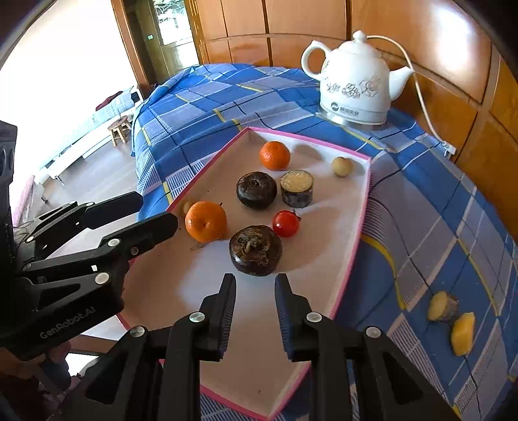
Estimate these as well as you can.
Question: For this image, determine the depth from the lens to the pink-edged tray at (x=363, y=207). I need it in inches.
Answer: ~7.0 in

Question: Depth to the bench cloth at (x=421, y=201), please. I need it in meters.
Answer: ~0.207 m

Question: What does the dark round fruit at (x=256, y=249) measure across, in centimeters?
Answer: ~4.6 cm

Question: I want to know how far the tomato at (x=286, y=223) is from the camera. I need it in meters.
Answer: ~0.185 m

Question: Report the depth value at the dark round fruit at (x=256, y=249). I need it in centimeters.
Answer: ~16.8 cm

